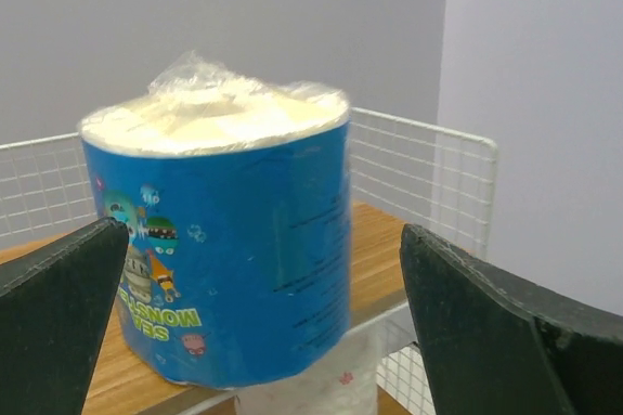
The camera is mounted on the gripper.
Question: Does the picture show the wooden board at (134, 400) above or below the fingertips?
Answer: below

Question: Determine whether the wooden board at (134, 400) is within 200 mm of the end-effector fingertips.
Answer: yes

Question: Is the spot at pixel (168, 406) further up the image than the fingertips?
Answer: no

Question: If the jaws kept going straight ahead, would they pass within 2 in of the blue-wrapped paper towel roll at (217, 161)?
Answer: yes

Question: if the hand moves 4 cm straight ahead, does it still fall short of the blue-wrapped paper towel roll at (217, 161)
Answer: no

